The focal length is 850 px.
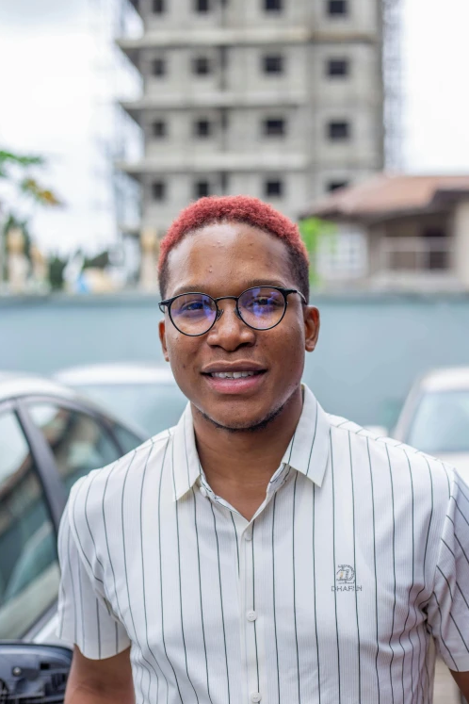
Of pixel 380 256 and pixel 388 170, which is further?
pixel 388 170

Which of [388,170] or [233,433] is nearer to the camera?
[233,433]

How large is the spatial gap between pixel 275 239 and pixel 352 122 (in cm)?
4254

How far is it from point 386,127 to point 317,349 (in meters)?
40.6

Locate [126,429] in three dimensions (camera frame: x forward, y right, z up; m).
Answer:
(3.52, -0.45, -0.32)

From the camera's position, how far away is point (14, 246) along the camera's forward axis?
12.5 m

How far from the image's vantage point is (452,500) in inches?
53.6

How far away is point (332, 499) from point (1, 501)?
5.84 ft

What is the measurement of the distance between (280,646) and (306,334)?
1.84ft

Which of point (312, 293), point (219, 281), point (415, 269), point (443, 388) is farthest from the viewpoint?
point (415, 269)

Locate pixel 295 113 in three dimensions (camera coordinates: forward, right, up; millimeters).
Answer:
(41900, 3004, 11784)

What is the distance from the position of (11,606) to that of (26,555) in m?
0.27

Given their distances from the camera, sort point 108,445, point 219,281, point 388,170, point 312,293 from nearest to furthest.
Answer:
1. point 219,281
2. point 108,445
3. point 312,293
4. point 388,170

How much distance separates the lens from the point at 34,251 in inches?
566

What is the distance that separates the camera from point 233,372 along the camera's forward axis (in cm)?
141

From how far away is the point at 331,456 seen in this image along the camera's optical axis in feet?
4.82

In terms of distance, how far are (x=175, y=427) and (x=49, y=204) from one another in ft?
6.75

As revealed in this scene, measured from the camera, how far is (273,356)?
141 cm

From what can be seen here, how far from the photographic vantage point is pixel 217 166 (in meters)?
41.9

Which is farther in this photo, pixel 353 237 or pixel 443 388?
pixel 353 237

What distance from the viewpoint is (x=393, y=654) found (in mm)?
1366

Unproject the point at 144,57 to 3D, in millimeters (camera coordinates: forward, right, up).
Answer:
(42416, -4501, 14752)

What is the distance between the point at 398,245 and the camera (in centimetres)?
2863
